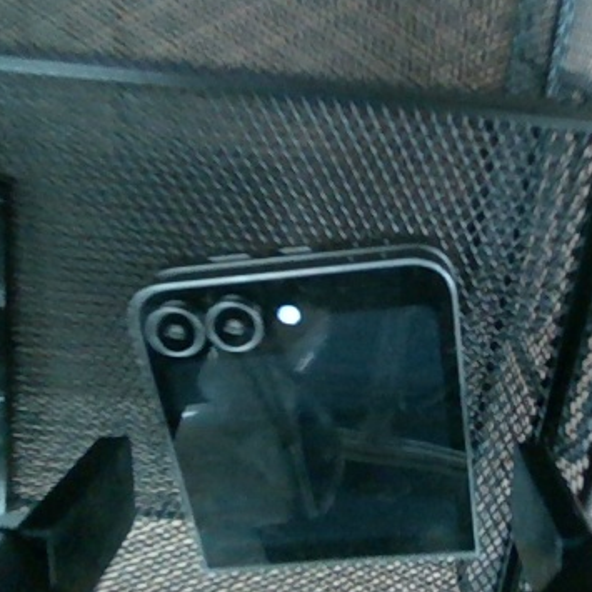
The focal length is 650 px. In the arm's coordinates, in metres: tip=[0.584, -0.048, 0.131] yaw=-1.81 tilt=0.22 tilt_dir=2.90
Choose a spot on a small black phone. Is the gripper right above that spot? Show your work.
Small black phone: pixel (306, 374)
Spot straight below the gripper: (332, 410)
Error right in the image ≈ -0.007 m
Error up in the image ≈ 0.014 m
Image right, in the arm's axes = (cos(yaw), sin(yaw)) = (cos(-1.81), sin(-1.81)) = (-0.237, -0.972)
Image up, in the arm's axes = (-sin(yaw), cos(yaw)) = (0.972, -0.237)
Move = error right · image right + error up · image up = -0.007 · (-0.237, -0.972) + 0.014 · (0.972, -0.237) = (0.015, 0.003) m
Target = tip + move = (0.584, -0.048) + (0.015, 0.003) = (0.599, -0.045) m
Distance to move = √(0.015² + 0.003²) = 0.015 m
Lined up (within 0.02 m)? 0.015 < 0.02, so yes
